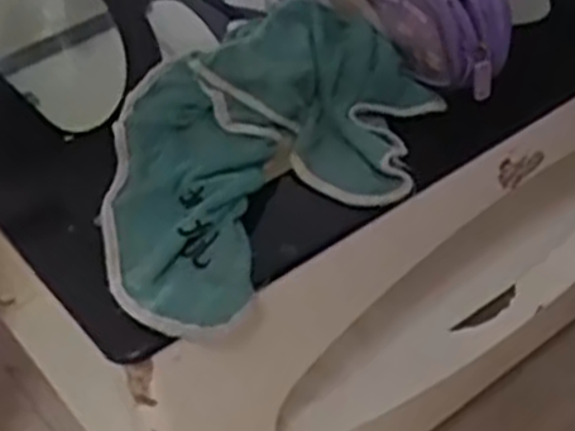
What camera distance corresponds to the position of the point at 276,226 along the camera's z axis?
23.30 inches

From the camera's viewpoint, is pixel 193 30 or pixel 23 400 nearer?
pixel 193 30

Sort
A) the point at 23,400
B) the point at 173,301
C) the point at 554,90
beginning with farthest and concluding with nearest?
the point at 23,400 > the point at 554,90 > the point at 173,301

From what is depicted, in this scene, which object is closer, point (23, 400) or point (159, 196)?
point (159, 196)

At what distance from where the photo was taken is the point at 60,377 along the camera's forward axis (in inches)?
33.52

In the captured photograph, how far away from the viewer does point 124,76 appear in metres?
0.745

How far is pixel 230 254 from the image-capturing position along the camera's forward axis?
567 millimetres

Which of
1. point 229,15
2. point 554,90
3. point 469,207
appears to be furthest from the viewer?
point 554,90

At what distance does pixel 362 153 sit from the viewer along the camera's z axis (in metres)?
0.617

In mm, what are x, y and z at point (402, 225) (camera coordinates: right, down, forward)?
(92, 8, 742)

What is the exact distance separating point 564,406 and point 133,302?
52.8 cm

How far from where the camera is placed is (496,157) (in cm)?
66.3

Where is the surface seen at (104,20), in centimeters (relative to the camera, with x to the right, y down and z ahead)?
(-14.7, -15.8, 78.8)

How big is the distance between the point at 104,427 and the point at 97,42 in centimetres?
32.3

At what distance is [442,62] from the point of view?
0.627 m

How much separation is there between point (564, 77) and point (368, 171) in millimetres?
347

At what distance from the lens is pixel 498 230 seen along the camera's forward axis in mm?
960

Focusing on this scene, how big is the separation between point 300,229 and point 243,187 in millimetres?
44

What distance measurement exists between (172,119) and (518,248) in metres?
0.455

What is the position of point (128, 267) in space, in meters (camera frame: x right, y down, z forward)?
(-0.094, 0.031, 0.572)

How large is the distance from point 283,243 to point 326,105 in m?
0.113

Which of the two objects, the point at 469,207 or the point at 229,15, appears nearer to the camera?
the point at 469,207

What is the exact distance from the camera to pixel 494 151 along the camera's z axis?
0.659 metres
